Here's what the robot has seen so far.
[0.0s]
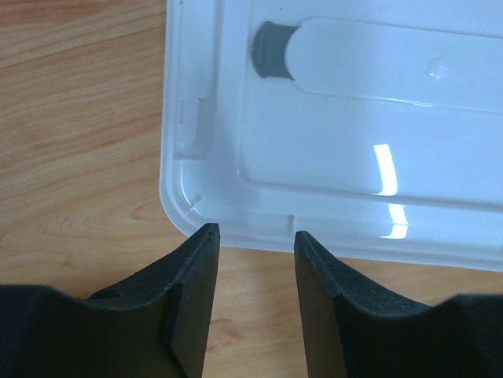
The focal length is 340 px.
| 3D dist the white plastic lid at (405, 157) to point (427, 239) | 5.5 cm |
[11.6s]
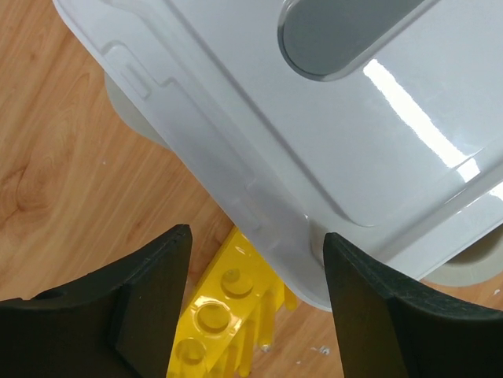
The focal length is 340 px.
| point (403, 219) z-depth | 14.3 cm |
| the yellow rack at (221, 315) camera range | 23.3 cm |
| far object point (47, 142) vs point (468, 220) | point (47, 142) |
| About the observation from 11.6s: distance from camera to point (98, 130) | 31.4 cm |
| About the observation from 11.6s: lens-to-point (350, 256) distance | 11.0 cm |
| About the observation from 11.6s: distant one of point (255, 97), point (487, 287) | point (487, 287) |
